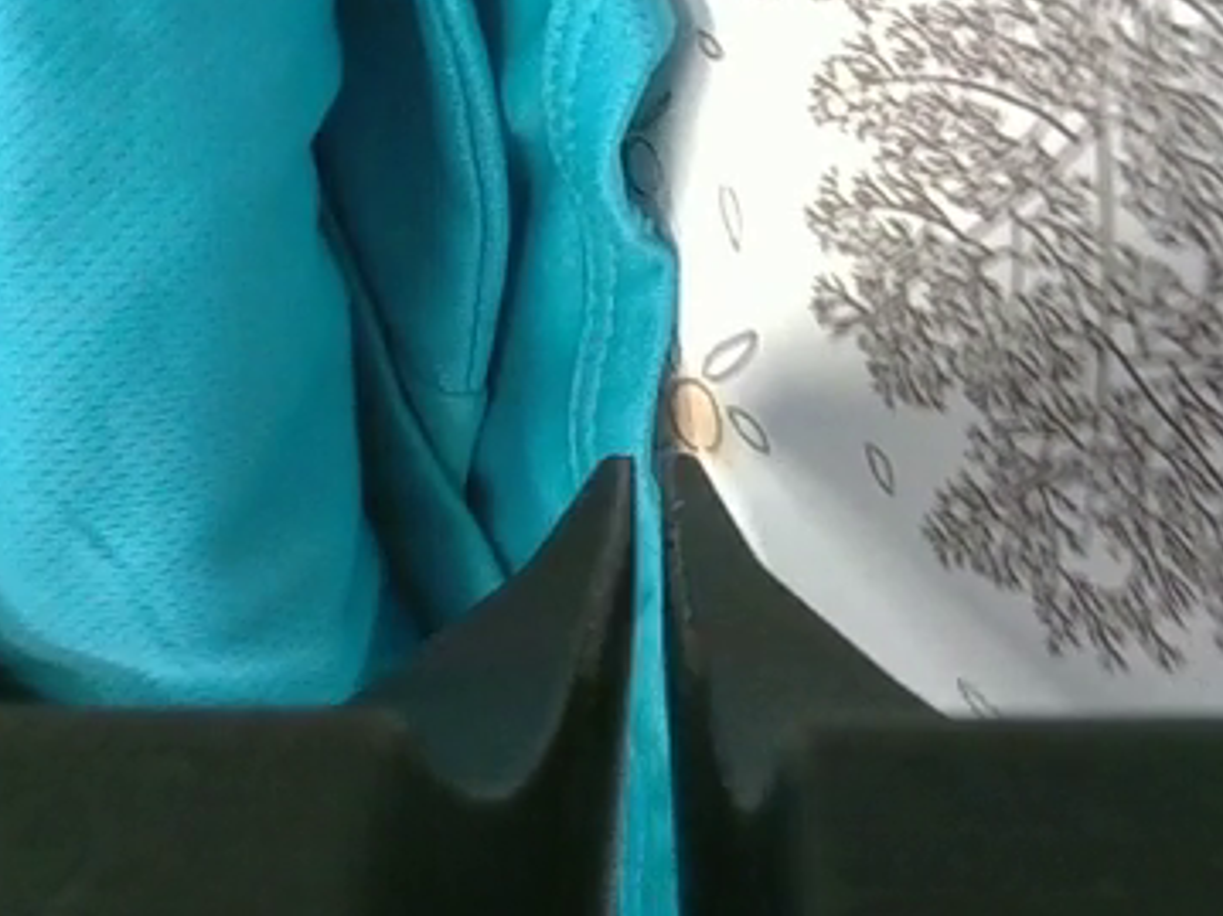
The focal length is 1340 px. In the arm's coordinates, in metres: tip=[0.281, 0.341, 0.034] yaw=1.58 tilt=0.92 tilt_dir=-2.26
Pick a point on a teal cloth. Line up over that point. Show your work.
Teal cloth: at (260, 49)
Going straight down, the gripper lands at: (751, 436)
Error right in the picture ≈ -0.044 m
Error up in the picture ≈ 0.045 m
Picture right, in the arm's axes = (cos(yaw), sin(yaw)) = (cos(1.58), sin(1.58)) = (-0.009, 1.000)
Picture up, in the arm's axes = (-sin(yaw), cos(yaw)) = (-1.000, -0.009)
Move = error right × picture right + error up × picture up = -0.044 × (-0.009, 1.000) + 0.045 × (-1.000, -0.009) = (-0.045, -0.044) m
Target = tip + move = (0.281, 0.341) + (-0.045, -0.044) = (0.236, 0.297) m
Distance to move = √((-0.045)² + (-0.044)²) = 0.063 m
Already lined up (within 0.02 m)? 0.063 ≥ 0.02, so no
